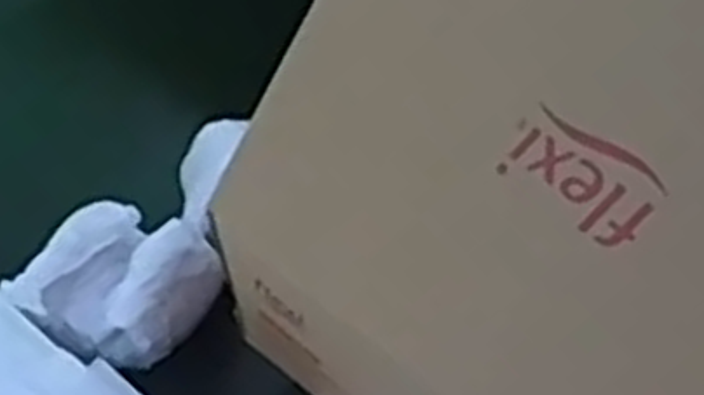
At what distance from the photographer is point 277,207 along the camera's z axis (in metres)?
0.628

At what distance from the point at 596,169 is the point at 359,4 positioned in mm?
154

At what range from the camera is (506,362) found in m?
0.565

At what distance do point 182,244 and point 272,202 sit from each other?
0.153 meters

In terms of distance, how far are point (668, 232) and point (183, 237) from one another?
13.39 inches

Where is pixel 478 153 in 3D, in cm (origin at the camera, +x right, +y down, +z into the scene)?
(6.1, -2.1, 58.0)

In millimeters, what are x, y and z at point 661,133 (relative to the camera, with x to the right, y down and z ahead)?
(137, -29, 530)

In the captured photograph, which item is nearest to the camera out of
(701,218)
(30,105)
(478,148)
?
(701,218)

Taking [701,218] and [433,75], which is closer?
[701,218]

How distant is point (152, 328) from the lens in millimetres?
749

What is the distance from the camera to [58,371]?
0.745 metres

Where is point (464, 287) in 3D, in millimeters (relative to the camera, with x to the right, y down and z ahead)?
(54, 43, 576)

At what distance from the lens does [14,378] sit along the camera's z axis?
2.415 ft

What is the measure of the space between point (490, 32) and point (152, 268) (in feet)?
0.925

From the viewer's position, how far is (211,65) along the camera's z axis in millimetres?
1157

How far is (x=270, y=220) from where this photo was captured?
633mm

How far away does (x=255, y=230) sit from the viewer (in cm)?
64.6

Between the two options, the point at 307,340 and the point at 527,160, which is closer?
the point at 527,160

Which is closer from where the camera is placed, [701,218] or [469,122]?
[701,218]

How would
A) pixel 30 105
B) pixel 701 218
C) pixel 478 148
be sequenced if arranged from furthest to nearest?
pixel 30 105, pixel 478 148, pixel 701 218

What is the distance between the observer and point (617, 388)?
54.6cm

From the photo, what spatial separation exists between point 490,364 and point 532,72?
0.458ft

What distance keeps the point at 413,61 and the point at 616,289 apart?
15.2cm
